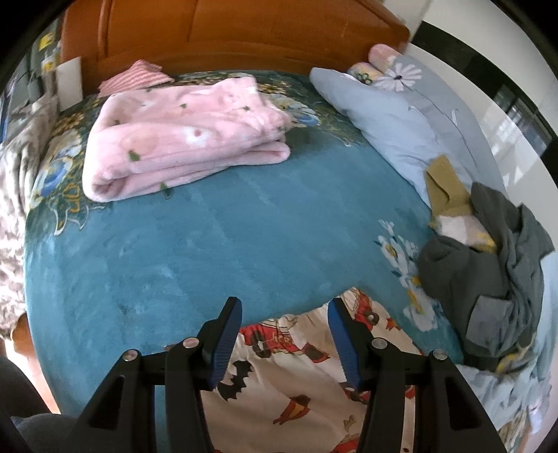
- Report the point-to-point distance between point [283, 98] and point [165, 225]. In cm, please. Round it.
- Approximately 48 centimetres.
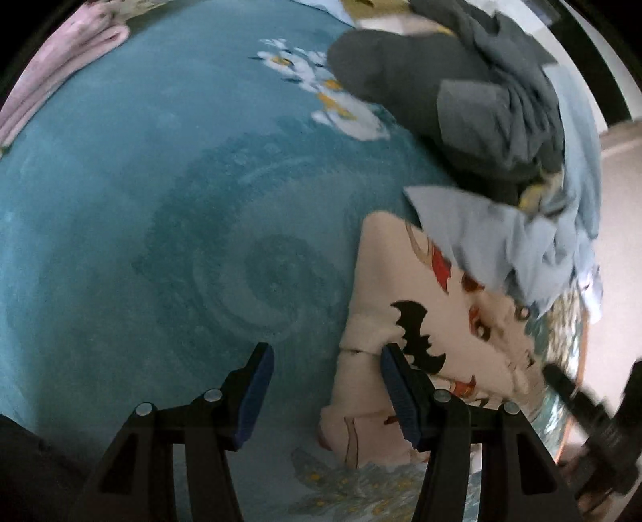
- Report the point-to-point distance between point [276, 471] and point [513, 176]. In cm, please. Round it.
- Approximately 34 centimetres.
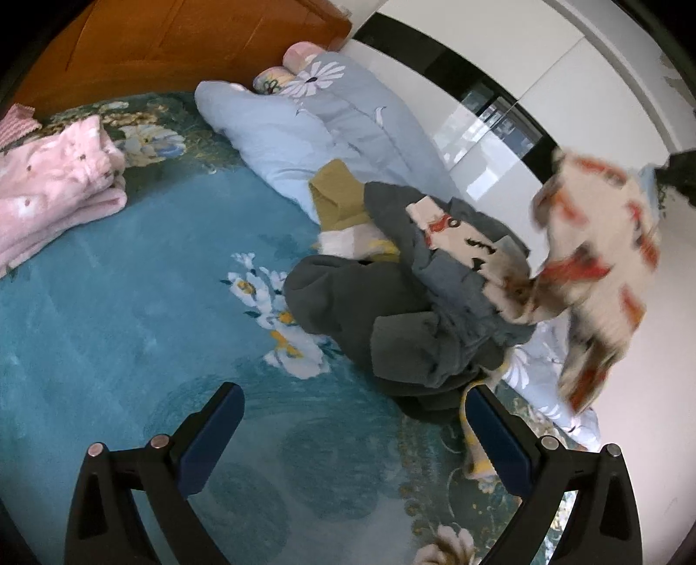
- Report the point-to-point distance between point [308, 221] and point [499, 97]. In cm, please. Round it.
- Approximately 410 centimetres.
